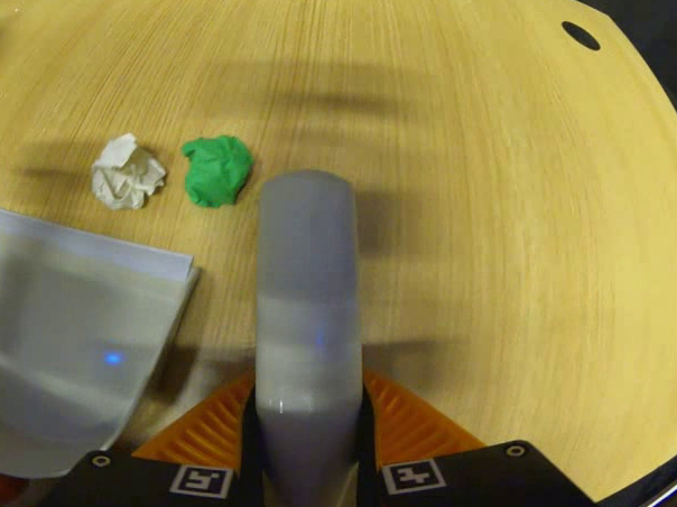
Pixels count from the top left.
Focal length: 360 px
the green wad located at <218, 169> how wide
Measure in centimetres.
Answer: Just about 3.3 cm.
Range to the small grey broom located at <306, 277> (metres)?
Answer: Somewhere near 0.114 m.
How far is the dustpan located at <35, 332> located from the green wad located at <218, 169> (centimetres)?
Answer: It's about 14.8 cm.
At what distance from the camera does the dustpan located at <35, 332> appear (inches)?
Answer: Close to 6.1 in.
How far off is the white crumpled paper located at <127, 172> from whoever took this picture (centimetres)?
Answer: Maybe 16.7 cm.
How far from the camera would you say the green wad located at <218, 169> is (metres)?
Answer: 0.168 m or so.
